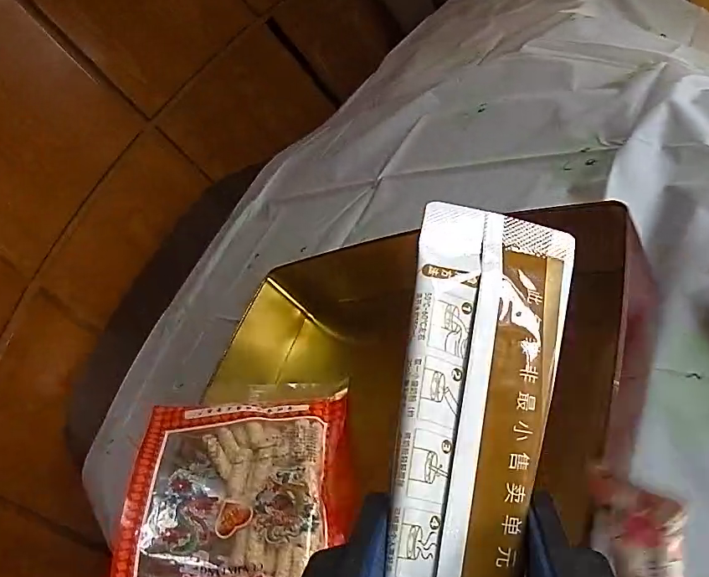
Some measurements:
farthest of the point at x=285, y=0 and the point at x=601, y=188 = point at x=285, y=0
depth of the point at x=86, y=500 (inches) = 34.2
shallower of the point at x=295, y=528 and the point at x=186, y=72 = point at x=295, y=528
